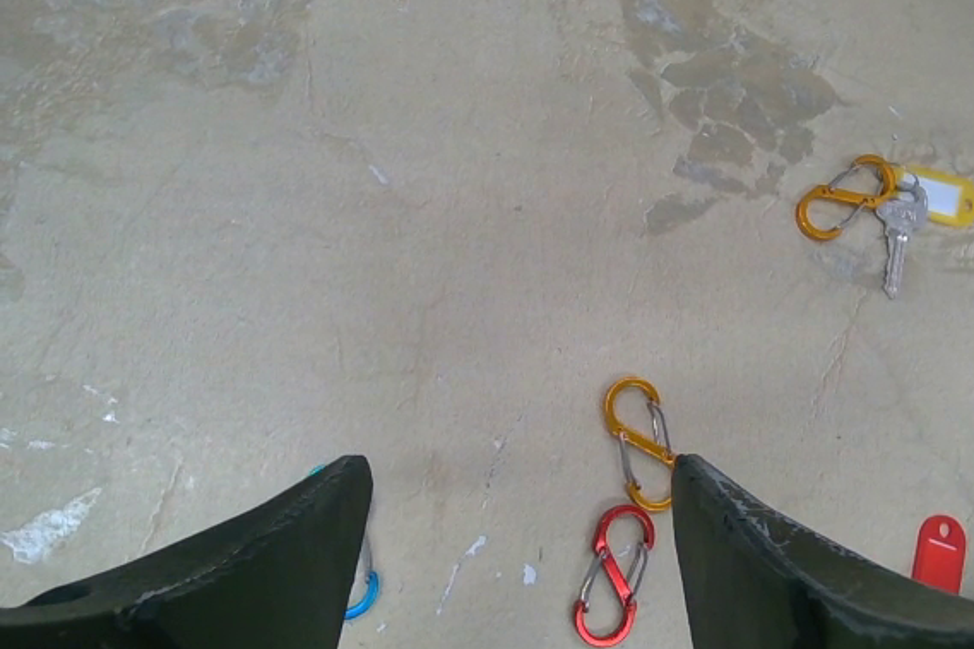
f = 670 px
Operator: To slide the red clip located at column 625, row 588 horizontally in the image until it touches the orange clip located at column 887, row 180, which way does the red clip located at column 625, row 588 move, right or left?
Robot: right
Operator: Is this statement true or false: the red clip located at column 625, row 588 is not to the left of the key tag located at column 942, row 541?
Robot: false
